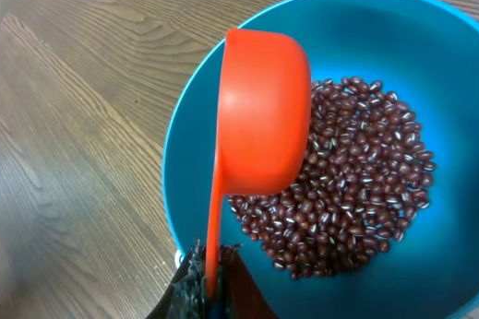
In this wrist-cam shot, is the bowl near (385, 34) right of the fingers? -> yep
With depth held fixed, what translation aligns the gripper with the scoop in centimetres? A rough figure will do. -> right 1 centimetre and up 5 centimetres
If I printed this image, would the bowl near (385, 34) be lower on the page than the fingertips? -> nope
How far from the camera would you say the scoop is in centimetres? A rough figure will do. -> 9 centimetres
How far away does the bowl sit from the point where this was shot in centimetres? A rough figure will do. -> 15 centimetres
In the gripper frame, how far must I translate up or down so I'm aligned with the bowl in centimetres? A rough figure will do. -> up 6 centimetres
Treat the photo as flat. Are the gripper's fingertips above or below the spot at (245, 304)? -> above
